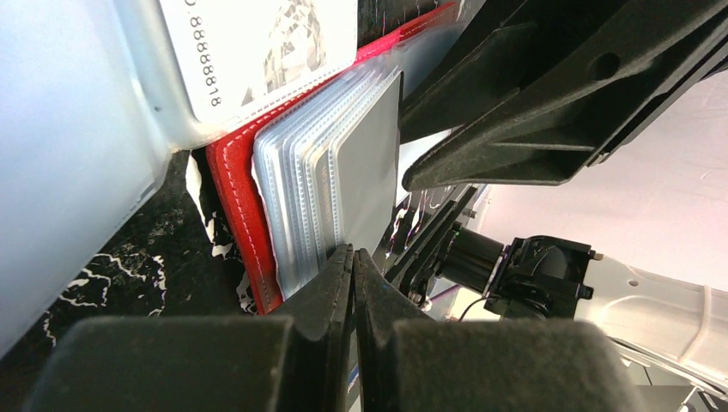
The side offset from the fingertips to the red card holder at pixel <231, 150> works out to 2.9 cm left.
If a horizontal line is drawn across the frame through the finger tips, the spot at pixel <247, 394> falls below it.
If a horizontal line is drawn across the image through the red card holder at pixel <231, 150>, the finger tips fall below it.
